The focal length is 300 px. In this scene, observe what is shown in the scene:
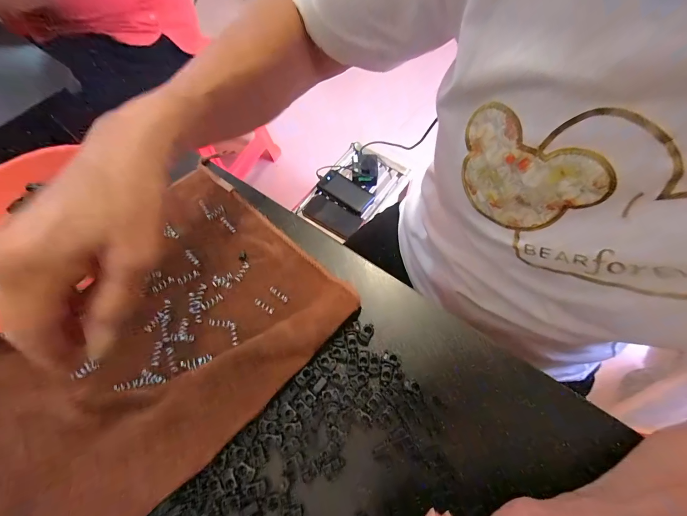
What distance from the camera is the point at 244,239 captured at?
29.2cm

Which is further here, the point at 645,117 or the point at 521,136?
the point at 521,136

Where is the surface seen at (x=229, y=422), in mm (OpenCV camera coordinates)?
(-82, 118, 216)

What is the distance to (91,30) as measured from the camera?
0.626 meters

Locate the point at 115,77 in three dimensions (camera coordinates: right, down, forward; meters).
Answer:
(-0.541, -0.428, 0.714)

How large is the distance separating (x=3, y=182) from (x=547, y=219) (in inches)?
20.06

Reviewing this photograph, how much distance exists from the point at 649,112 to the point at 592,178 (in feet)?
0.129

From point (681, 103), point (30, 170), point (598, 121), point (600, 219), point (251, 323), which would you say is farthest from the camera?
point (30, 170)

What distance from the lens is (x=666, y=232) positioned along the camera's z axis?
6.91 inches

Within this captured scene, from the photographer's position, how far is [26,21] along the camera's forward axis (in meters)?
0.568

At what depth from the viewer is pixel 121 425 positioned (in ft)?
0.725

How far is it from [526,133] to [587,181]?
48 mm

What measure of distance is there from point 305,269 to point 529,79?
0.687ft

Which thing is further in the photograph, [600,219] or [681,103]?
[600,219]

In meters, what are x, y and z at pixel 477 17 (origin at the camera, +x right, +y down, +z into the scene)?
(0.081, -0.146, 0.183)

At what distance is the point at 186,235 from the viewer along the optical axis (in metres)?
0.296

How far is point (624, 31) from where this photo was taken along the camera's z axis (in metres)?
0.151

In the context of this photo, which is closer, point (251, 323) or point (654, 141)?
point (654, 141)

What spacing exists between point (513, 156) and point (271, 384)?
23.7 cm

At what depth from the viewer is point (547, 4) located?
16.1cm

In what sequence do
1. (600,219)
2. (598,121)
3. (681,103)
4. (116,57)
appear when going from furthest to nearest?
(116,57) > (600,219) > (598,121) > (681,103)

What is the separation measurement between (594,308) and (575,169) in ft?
0.376

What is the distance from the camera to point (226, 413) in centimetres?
21.9
